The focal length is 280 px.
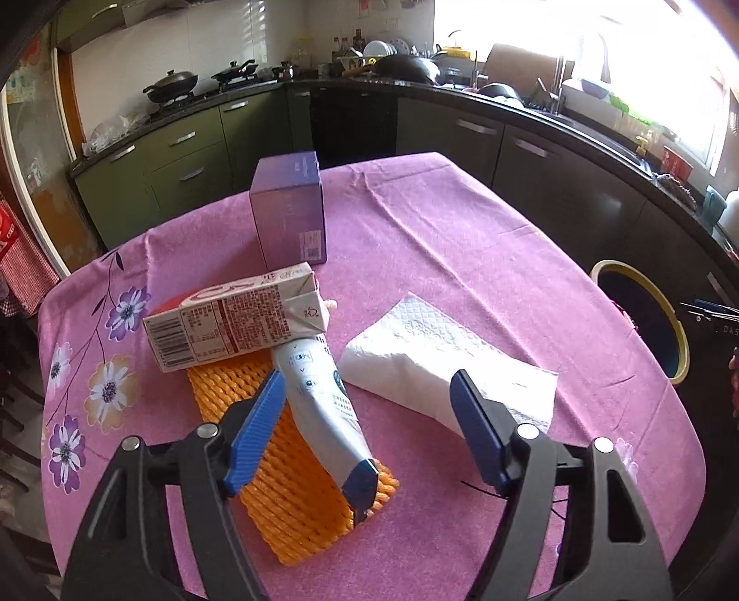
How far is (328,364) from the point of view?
0.15m

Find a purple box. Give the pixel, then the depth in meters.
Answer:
(289, 215), 0.199 meters

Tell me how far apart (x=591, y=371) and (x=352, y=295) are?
0.20m

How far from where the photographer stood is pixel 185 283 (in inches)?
8.96

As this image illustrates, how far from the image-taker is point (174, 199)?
1.22 metres

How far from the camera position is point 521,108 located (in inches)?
22.22

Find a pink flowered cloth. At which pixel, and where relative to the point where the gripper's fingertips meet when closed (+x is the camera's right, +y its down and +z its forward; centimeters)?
(462, 241), offset (9.3, -9.5, 13.0)

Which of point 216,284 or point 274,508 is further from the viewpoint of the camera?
point 216,284

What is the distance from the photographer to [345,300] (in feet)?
0.69

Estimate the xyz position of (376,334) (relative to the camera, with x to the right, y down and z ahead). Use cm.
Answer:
(0.6, 2.0, 18.2)

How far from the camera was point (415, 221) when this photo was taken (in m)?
0.28

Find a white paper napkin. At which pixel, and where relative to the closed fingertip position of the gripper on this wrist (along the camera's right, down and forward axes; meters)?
(444, 370), offset (0.043, 0.002, 0.020)

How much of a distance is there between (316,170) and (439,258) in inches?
5.03

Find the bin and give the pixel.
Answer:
(665, 319)

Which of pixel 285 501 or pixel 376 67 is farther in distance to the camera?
pixel 376 67

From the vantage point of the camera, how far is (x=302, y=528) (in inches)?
3.84

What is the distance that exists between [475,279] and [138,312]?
0.31 metres

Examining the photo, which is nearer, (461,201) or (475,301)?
(475,301)

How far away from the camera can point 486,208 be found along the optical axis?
0.30 meters

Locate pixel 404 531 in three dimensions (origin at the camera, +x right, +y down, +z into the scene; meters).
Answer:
(0.019, 0.116, 0.109)

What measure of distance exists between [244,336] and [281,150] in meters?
1.67
